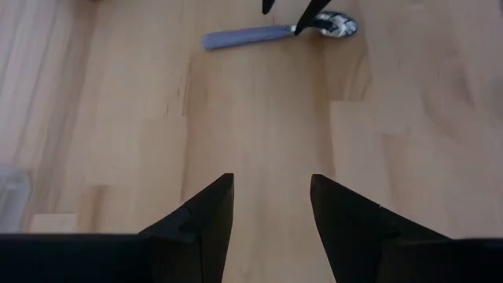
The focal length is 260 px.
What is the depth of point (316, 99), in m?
0.245
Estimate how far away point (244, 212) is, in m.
0.218
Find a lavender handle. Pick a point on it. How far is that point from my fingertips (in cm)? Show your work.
Where the fingertips would meet: at (276, 188), depth ~ 11.0 cm
Lavender handle: at (222, 39), depth ~ 26.0 cm
Forward = object depth - fingertip depth = 26.0 - 11.0 = 15.0 cm
Right of the fingertips ~ -4.1 cm
Down from the fingertips ~ -12.6 cm
Total distance = sqrt(forward**2 + right**2 + down**2) = sqrt(15.0**2 + (-4.1)**2 + (-12.6)**2) = 20.0 cm
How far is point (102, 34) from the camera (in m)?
0.271
